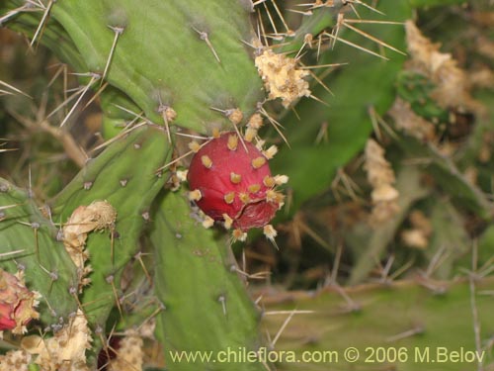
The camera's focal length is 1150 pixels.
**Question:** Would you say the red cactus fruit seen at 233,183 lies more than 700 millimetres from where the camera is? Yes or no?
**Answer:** no

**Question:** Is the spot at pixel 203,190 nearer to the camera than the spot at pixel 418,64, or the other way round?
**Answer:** the spot at pixel 203,190

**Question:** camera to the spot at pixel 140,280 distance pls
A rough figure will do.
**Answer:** 524 millimetres

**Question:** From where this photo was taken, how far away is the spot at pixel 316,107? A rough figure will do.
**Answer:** 594 millimetres

